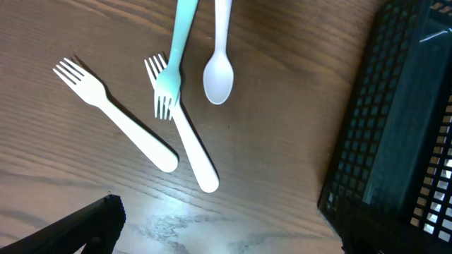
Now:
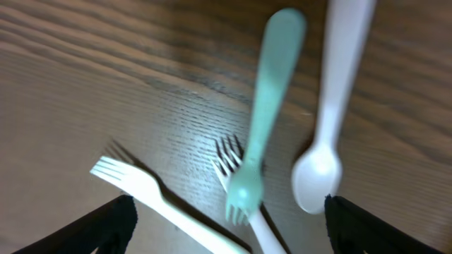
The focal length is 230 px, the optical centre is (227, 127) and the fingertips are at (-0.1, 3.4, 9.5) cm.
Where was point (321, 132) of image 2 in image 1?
[217, 43]
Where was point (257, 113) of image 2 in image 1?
[175, 27]
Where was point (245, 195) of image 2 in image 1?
[168, 85]
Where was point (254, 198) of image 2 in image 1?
[175, 88]
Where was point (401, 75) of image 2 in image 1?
[261, 15]
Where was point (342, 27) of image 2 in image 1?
out of view
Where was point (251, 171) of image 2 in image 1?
[172, 68]
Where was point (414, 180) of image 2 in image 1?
[285, 86]
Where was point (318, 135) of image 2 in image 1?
[216, 47]
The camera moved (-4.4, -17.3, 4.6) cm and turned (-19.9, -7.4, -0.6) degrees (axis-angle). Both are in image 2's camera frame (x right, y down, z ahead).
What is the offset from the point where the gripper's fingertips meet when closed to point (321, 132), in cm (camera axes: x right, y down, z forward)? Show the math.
In image 1: (217, 43)
Lens distortion: small
With the camera's turn undone = (217, 43) rotated by (19.9, 7.4, 0.6) degrees = (250, -66)
Shift in y = -66 - 132 = -198 px
Pixels from centre = -66 - 127 = -193 px
Depth = (focal length · move down - pixels from centre · move ahead) / shift = (230 · (-17.3) - (-193) · 4.6) / (-198) = (-3979 - (-887.8)) / (-198) = -3091.2 / (-198) = 15.6 cm
Right of the camera = (x - centre x) · depth / focal length = (321 - 227) · 15.6 / 230 = 6.4 cm
Down from the camera = (y - centre y) · depth / focal length = (132 - 127) · 15.6 / 230 = 0.3 cm
From the fingertips = (right, down, depth) - fingertips = (6.4, 0.3, 15.6) - (-0.1, 3.4, 9.5) = (6.5, -3.1, 6.1) cm
Would the fingertips close on that exact spot? no
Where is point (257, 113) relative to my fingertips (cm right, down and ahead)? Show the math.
In image 1: (175, 27)
Lens distortion: small
With the camera's turn undone = (175, 27) rotated by (19.9, 7.4, 0.6) degrees = (198, -87)
Shift in y = -87 - 113 = -200 px
Pixels from centre = -87 - 127 = -214 px
Depth = (focal length · move down - pixels from centre · move ahead) / shift = (230 · (-17.3) - (-214) · 4.6) / (-200) = (-3979 - (-984.4)) / (-200) = -2994.6 / (-200) = 15.0 cm
Right of the camera = (x - centre x) · depth / focal length = (257 - 227) · 15.0 / 230 = 2.0 cm
Down from the camera = (y - centre y) · depth / focal length = (113 - 127) · 15.0 / 230 = -0.9 cm
From the fingertips = (right, down, depth) - fingertips = (2.0, -0.9, 15.0) - (-0.1, 3.4, 9.5) = (2.1, -4.3, 5.5) cm
Would the fingertips close on that exact spot? no
